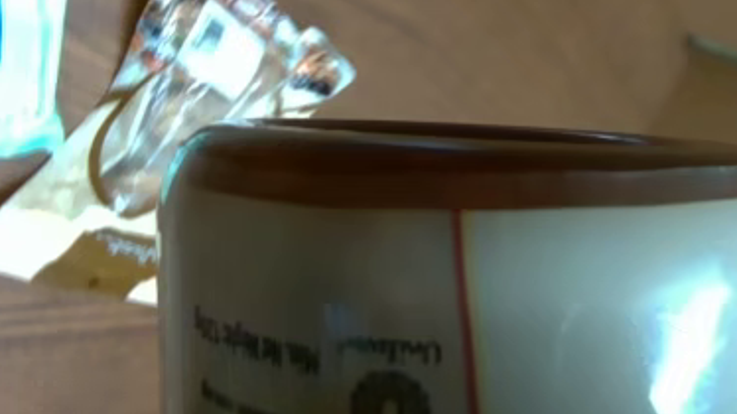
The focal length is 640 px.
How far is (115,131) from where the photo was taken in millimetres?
382

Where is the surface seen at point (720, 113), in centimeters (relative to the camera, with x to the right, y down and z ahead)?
(54.2, -14.5, 93.4)

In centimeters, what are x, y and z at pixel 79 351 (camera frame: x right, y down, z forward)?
(-19.4, 9.9, 45.5)

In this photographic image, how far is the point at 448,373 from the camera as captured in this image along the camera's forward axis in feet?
0.177

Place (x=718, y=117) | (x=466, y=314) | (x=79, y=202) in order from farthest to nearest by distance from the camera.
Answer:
(x=718, y=117), (x=79, y=202), (x=466, y=314)

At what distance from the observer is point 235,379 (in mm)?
61

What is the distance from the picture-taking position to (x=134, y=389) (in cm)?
50.5

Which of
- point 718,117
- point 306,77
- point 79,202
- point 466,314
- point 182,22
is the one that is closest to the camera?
point 466,314

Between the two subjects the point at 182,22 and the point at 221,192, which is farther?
the point at 182,22

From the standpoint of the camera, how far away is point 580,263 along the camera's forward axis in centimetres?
5.3

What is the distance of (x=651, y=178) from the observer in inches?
2.19

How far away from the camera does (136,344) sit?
0.486m

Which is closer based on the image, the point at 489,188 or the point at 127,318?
the point at 489,188

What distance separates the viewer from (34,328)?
1.388 ft

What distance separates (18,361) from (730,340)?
0.456 m

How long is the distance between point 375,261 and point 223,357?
1.9 cm

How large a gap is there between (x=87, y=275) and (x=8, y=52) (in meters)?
0.159

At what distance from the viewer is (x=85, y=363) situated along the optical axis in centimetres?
46.2

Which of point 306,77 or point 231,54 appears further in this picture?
point 306,77

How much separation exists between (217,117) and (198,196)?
0.353 meters

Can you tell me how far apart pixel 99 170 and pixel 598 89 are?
0.633 metres

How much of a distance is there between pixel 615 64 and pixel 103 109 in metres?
0.649

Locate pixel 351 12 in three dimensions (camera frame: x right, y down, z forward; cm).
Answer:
(-1.1, -14.3, 47.8)
